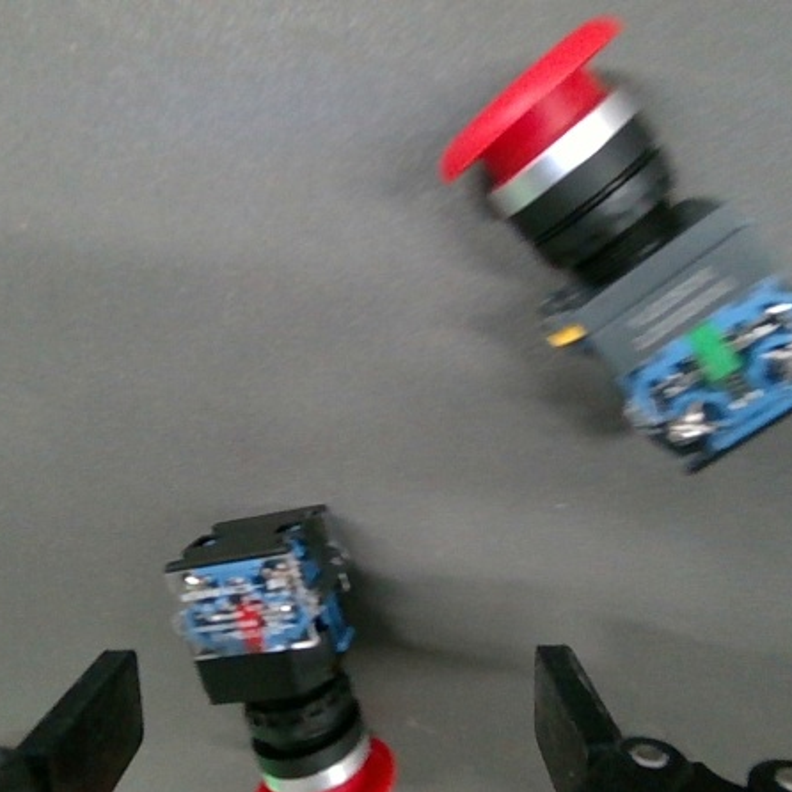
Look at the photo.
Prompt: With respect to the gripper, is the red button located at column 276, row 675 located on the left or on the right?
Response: left

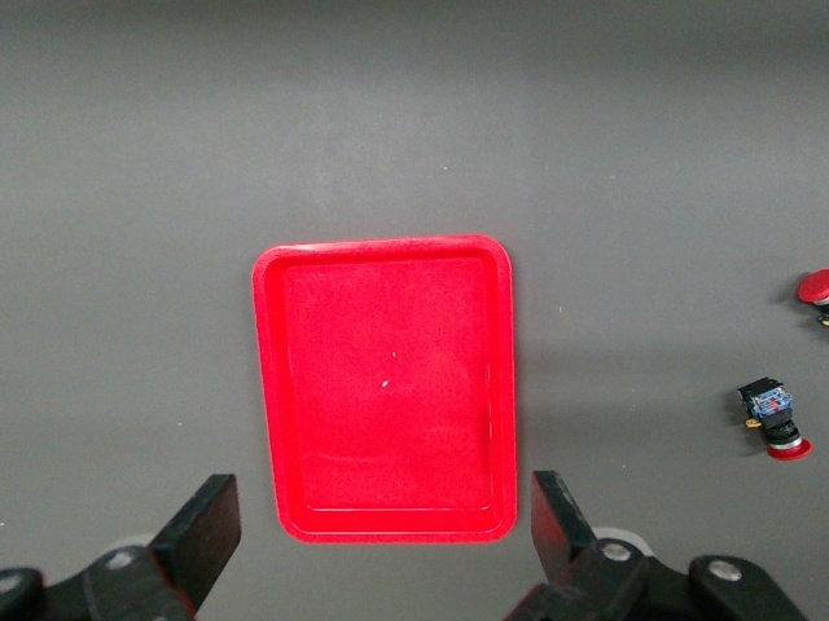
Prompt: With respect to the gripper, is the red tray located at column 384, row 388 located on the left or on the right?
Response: left

